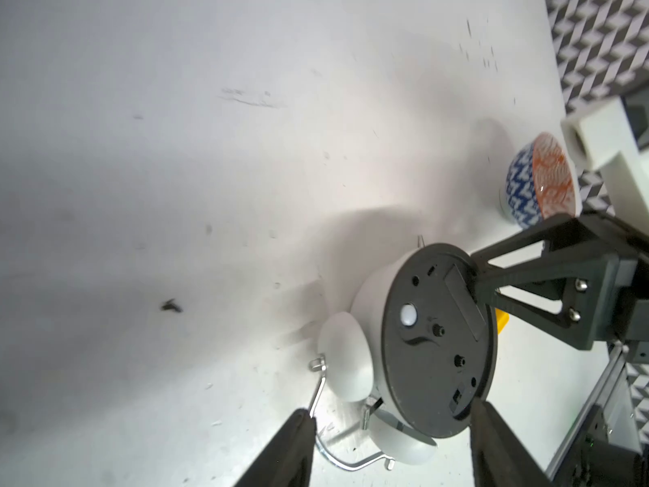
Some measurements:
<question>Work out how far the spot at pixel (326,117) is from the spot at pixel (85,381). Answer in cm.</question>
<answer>around 20.4 centimetres</answer>
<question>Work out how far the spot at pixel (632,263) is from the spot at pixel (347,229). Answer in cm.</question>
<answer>around 17.1 centimetres</answer>
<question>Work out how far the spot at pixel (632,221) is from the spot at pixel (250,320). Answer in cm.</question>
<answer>around 23.9 centimetres</answer>
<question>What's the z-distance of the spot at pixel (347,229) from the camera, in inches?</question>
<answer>around 8.3 inches</answer>
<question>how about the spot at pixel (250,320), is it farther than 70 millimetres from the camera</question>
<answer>yep</answer>
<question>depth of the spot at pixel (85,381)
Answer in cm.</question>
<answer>around 13.2 centimetres</answer>
